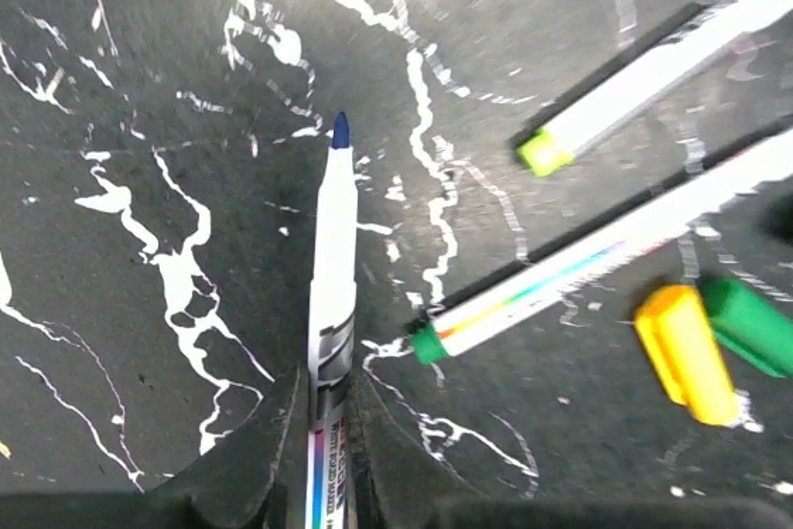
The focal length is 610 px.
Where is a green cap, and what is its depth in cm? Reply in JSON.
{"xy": [772, 331], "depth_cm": 15.6}
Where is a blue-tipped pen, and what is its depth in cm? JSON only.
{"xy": [332, 263], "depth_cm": 12.9}
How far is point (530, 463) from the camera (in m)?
0.183
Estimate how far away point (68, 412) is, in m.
0.174
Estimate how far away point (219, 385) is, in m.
0.171
